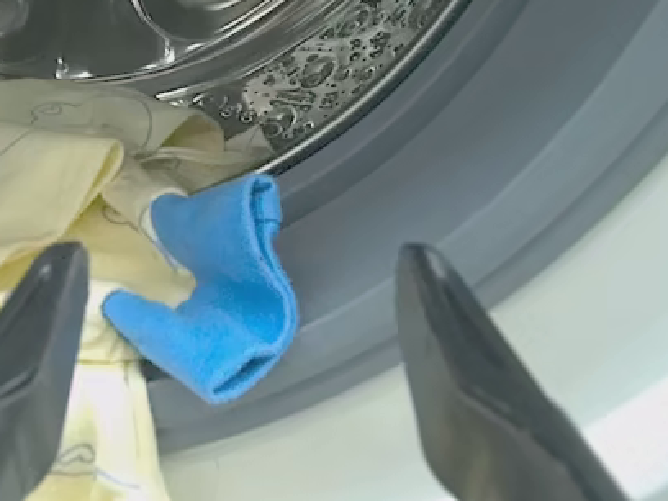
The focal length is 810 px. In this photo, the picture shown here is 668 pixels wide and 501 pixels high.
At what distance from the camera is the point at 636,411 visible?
0.756 ft

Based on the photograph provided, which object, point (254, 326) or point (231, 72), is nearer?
point (254, 326)

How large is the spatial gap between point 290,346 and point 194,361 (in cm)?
2.5

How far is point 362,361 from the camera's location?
20.2cm

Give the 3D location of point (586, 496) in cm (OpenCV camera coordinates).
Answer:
(2.2, 2.1, 7.7)

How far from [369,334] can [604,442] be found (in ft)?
0.264

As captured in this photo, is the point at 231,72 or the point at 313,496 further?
the point at 231,72

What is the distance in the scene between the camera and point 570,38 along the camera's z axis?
17.4cm

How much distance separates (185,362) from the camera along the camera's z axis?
0.599 feet

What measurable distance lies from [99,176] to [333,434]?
10.3cm

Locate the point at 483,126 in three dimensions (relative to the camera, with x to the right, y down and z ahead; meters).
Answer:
(0.034, -0.029, 0.193)

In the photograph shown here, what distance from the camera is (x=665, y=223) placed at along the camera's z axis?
195mm

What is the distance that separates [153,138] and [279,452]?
0.479 feet

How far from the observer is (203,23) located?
0.497 meters

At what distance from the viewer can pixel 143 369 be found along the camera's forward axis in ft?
0.660

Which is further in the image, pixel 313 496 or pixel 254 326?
pixel 313 496

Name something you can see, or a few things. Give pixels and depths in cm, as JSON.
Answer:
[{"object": "grey gasket", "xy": [600, 4], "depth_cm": 16.7}]

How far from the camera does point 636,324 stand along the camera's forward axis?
0.215 metres
